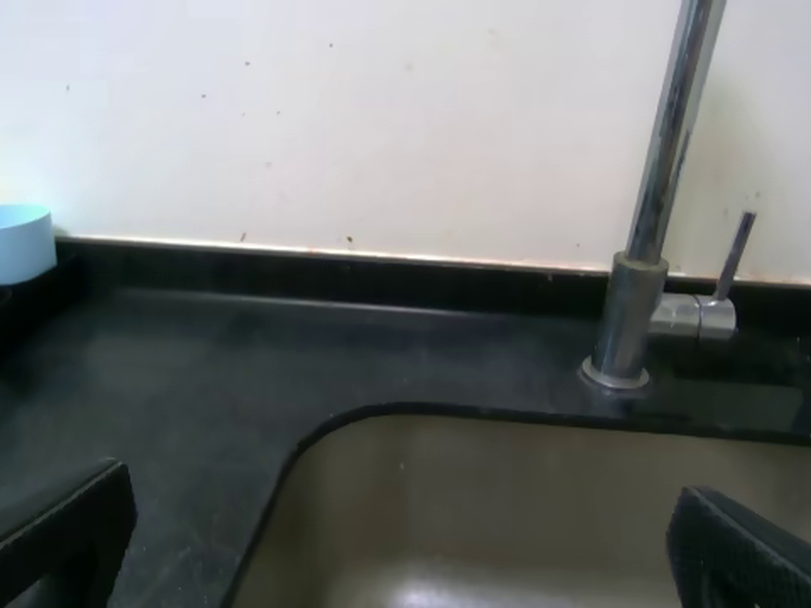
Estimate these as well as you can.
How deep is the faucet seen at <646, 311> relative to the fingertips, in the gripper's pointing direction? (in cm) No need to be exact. 27
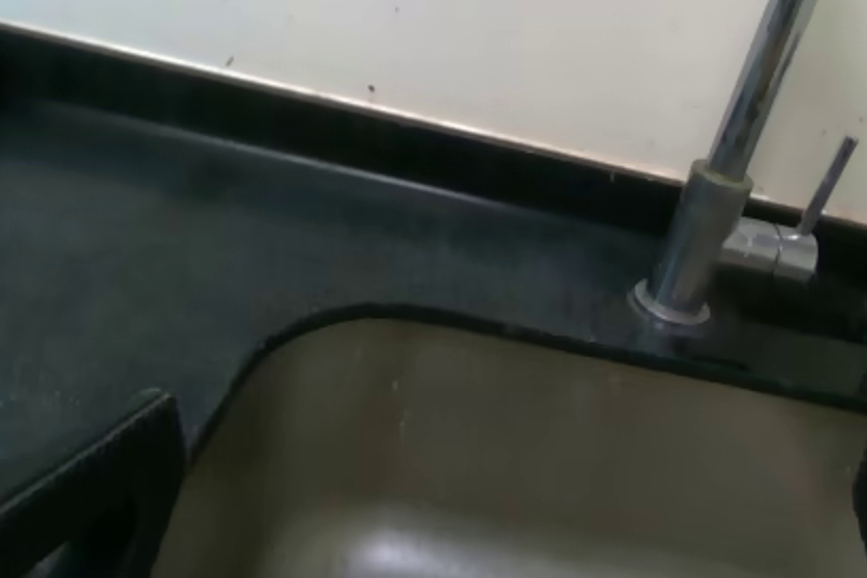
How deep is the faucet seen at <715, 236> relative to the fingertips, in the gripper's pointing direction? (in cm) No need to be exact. 27
